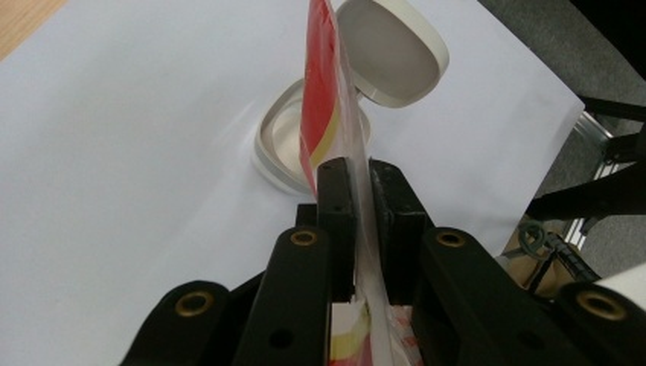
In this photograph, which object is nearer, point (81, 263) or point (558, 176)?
point (81, 263)

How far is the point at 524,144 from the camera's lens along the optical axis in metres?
0.401

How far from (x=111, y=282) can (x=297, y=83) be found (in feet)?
0.771

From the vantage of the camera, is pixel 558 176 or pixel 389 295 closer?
pixel 389 295

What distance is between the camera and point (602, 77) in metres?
1.300

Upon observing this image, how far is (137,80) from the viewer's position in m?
0.303

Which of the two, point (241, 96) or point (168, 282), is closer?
point (168, 282)

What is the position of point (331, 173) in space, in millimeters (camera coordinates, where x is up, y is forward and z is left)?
(3, 104, -3)

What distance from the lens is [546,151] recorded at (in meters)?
0.408

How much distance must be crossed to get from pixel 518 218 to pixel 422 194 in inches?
5.17

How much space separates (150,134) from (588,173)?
155.5cm

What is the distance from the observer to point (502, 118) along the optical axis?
394 millimetres

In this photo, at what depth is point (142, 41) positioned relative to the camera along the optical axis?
1.004 ft

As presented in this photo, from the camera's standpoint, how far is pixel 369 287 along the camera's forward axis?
0.087 meters

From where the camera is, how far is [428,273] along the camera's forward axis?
0.069 meters

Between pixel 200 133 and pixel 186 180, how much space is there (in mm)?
46

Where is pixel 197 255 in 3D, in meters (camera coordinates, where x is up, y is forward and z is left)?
(-0.067, 0.305, 0.116)
